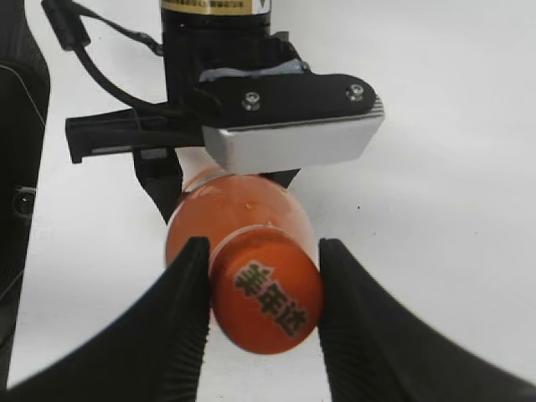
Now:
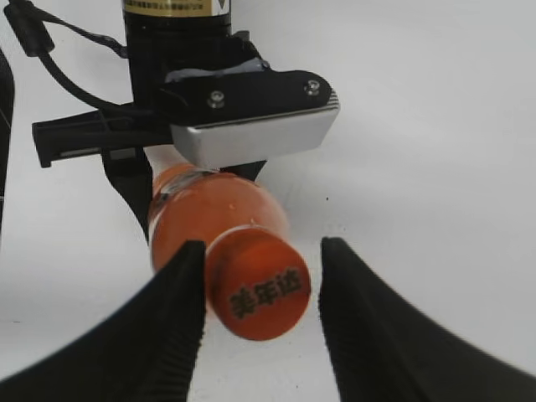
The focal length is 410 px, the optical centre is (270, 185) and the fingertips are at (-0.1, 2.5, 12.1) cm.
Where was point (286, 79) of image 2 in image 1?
[327, 82]
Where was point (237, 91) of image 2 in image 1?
[274, 93]
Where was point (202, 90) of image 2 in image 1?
[237, 90]
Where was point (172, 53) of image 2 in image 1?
[209, 52]
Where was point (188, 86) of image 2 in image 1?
[222, 86]
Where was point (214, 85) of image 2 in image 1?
[250, 86]
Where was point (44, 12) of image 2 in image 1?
[82, 7]
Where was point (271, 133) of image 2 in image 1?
[309, 139]
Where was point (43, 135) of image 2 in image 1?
[75, 130]
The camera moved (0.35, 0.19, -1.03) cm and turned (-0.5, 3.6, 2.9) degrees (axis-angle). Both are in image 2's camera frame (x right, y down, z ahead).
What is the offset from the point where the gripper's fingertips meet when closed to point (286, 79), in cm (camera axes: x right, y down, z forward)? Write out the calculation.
Same point in image 1: (327, 82)
Lens distortion: small
Without the rotation = (327, 82) rotated by (0.5, -3.6, -2.9) degrees = (296, 77)
Shift in x = 296 - 286 = 10 px
Pixels from centre = 296 - 270 = 26 px
Depth = (focal length * move right - pixels from centre * move ahead) / shift = (410 * 0.35 - 26 * (-1.03)) / 10 = (143.5 - (-26.78)) / 10 = 170.28 / 10 = 17.0 cm
Right of the camera = (x - centre x) * depth / focal length = (286 - 270) * 17.0 / 410 = 0.7 cm
Down from the camera = (y - centre y) * depth / focal length = (79 - 185) * 17.0 / 410 = -4.4 cm
Offset = (right, down, depth) - fingertips = (0.7, -4.4, 17.0) - (-0.1, 2.5, 12.1) = (0.8, -6.9, 4.9) cm
Is that point where the fingertips would close? no
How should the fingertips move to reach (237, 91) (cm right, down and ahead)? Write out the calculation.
Same point in image 1: (274, 93)
Lens distortion: small
Without the rotation = (274, 93) rotated by (0.5, -3.6, -2.9) degrees = (243, 90)
Shift in x = 243 - 237 = 6 px, too small to triangulate
Estimated depth ~ 16.7 cm
Right of the camera = (x - centre x) * depth / focal length = (237 - 270) * 16.7 / 410 = -1.3 cm
Down from the camera = (y - centre y) * depth / focal length = (91 - 185) * 16.7 / 410 = -3.8 cm
Offset = (right, down, depth) - fingertips = (-1.3, -3.8, 16.7) - (-0.1, 2.5, 12.1) = (-1.2, -6.3, 4.6) cm
Is that point where the fingertips would close? no
